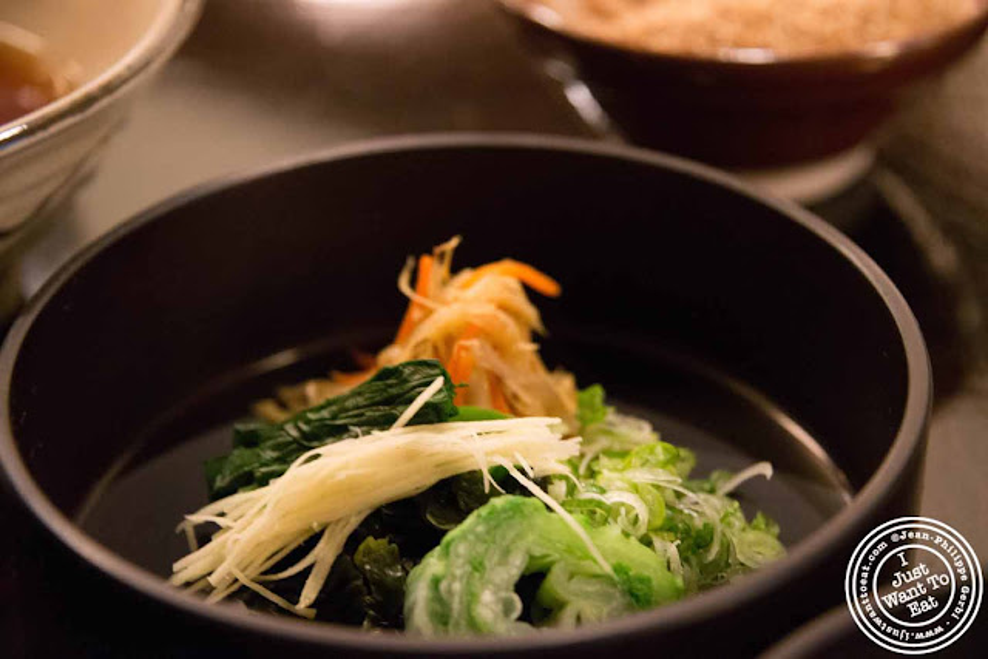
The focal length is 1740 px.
- nearer to lens (the green leafy vegetable at (516, 554) / the shredded carrot at (519, 275)): The green leafy vegetable.
- distance from camera to the spinach leaf at (329, 425): 0.27 meters.
